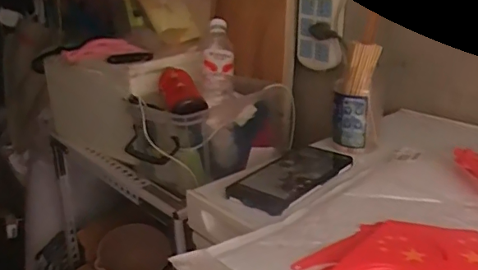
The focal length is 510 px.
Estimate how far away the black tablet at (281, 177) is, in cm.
61.4
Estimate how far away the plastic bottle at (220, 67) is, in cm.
94.2
